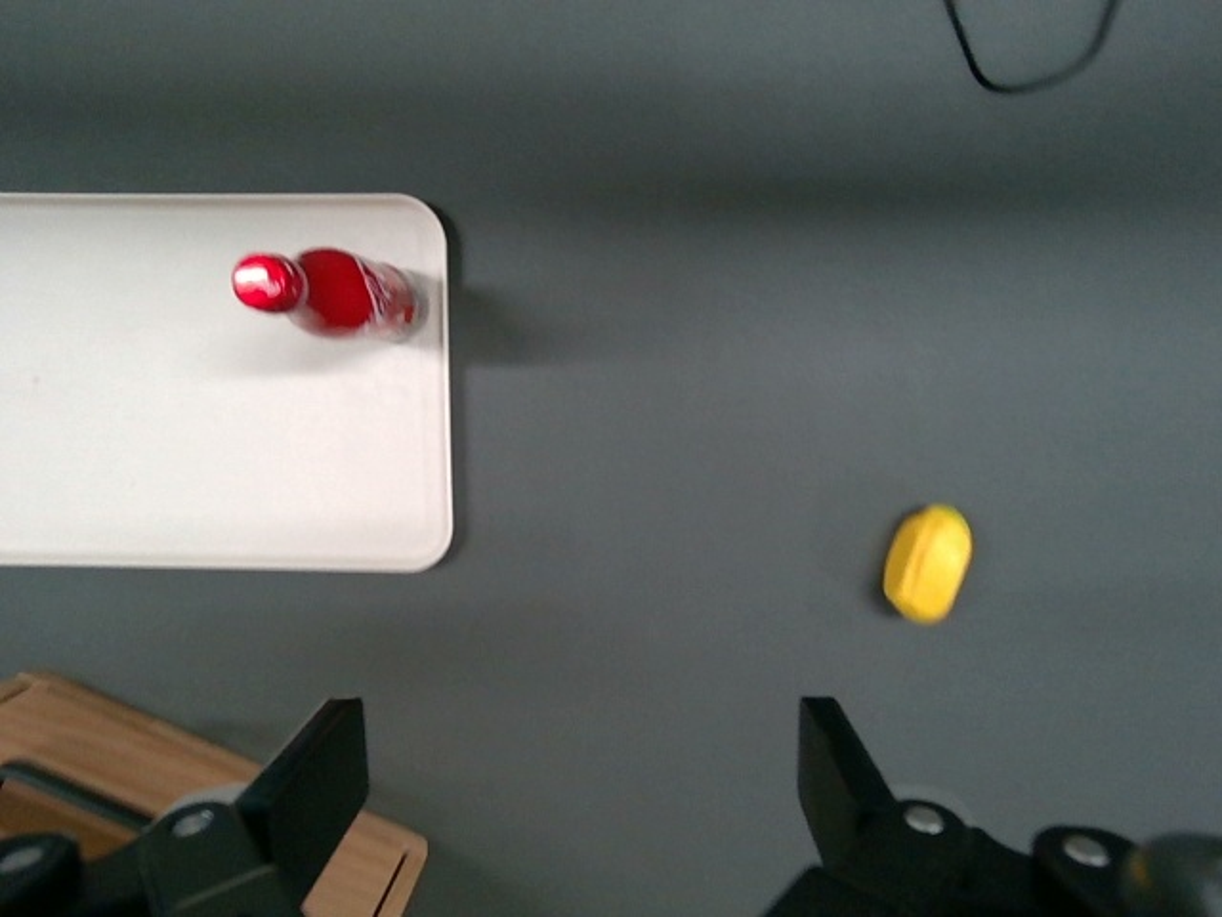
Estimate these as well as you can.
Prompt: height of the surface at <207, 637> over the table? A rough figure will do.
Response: 0.00 metres

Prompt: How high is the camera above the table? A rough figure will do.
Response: 0.53 metres

